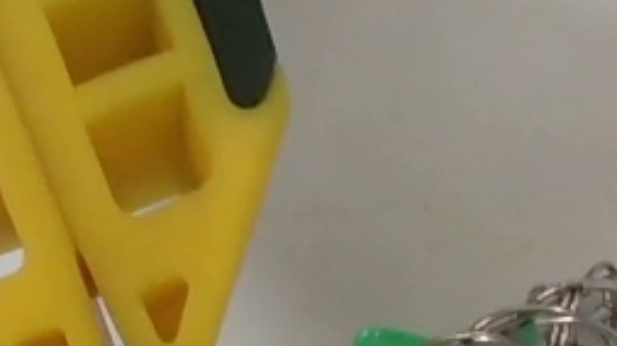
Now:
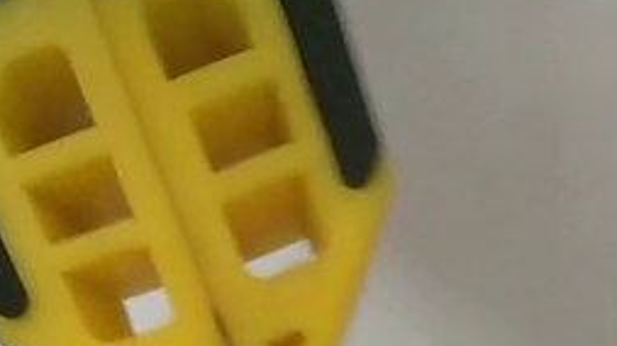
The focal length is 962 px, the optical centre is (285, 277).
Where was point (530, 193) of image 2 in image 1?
[490, 245]
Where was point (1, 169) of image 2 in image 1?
moved
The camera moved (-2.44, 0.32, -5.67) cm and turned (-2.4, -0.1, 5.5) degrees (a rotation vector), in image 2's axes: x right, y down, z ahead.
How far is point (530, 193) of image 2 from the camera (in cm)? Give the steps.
Same point in image 1: (490, 245)
Lens distortion: small
Without the rotation = (490, 245) rotated by (2.4, 0.1, -5.5) degrees = (486, 185)
Disparity in x = 486 - 530 = -44 px
Pixels from centre = 486 - 285 = 201 px
Depth = (focal length * move right - pixels from centre * move ahead) / disparity = (962 * (-2.44) - 201 * (-5.67)) / (-44) = (-2347.28 - (-1139.67)) / (-44) = -1207.61 / (-44) = 27.4 cm
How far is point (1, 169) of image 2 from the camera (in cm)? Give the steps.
Same point in image 1: it moved, so can't triangulate
Estimated depth: about 10.8 cm
